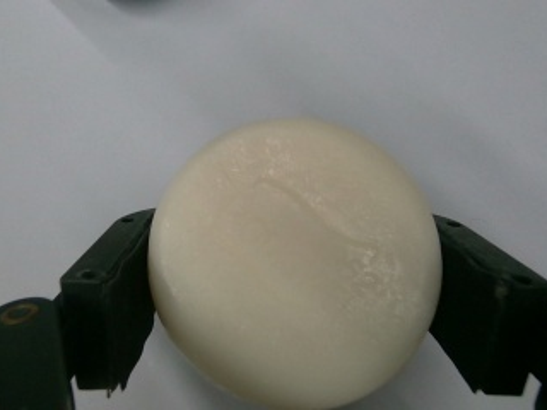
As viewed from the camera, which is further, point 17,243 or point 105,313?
point 17,243

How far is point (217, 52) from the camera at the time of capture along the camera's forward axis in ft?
0.451

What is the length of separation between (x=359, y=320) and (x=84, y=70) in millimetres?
129

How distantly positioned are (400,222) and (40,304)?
0.069 metres

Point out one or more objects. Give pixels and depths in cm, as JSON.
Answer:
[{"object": "round cream soap bar", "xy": [294, 257], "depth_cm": 7.1}]

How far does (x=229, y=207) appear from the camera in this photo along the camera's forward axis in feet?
0.241

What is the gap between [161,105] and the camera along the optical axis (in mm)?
131

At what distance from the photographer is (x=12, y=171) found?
122 mm

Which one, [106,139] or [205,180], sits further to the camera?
[106,139]

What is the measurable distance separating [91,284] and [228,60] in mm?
102

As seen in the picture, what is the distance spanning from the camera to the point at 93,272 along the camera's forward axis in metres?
0.064

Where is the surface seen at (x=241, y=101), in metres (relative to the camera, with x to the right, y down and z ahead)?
(-0.012, -0.037, 0.133)

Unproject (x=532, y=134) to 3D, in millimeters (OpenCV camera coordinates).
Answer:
(89, -25, 134)

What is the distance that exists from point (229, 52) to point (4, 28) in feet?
0.294

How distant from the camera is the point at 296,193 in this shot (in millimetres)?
74

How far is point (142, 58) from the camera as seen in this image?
13.5 cm

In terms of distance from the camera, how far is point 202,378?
0.109m
